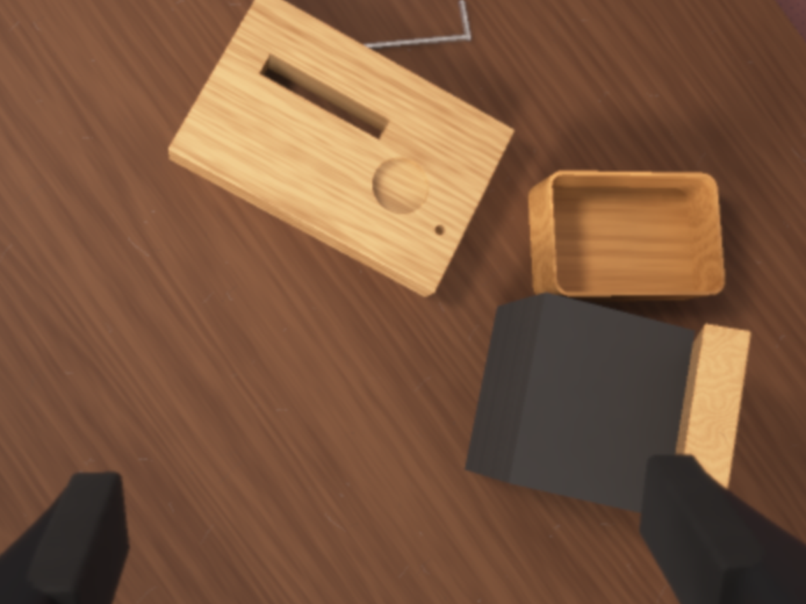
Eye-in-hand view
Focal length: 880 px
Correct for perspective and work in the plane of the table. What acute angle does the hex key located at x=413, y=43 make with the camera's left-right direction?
10°.
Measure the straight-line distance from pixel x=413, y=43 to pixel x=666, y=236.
6.5 in.
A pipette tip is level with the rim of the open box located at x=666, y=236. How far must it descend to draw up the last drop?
1.0 in.
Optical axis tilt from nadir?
14°.
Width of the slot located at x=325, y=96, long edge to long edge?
0.5 in.
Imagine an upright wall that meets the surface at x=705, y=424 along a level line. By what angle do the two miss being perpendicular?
25°.
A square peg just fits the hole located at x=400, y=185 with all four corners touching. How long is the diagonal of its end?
1.1 in.
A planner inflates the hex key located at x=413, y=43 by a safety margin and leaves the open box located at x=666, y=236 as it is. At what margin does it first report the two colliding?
3.3 in.
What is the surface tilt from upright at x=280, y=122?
90°.
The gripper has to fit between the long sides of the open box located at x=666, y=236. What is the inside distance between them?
2.3 in.
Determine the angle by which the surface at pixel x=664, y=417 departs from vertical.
90°.
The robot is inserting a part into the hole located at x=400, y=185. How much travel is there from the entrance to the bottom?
0.2 in.
